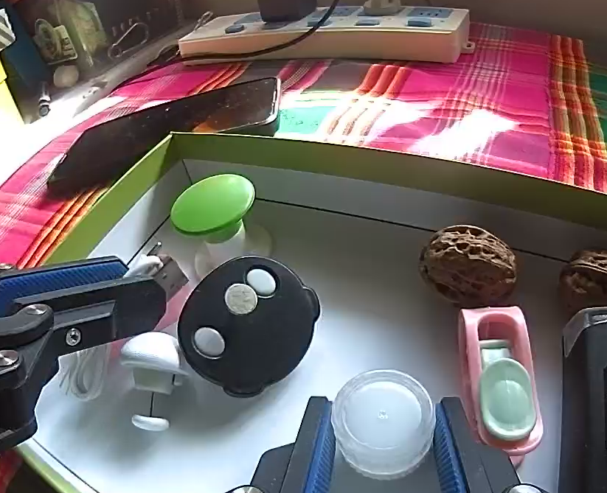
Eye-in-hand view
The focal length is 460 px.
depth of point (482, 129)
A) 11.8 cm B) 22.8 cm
B

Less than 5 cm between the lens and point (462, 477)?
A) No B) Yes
A

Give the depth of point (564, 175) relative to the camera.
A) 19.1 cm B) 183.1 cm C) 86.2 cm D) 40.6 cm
A

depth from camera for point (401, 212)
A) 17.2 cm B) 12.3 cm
A

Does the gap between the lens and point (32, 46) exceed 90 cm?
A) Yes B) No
B

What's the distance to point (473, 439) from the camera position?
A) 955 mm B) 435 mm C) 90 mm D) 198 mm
C

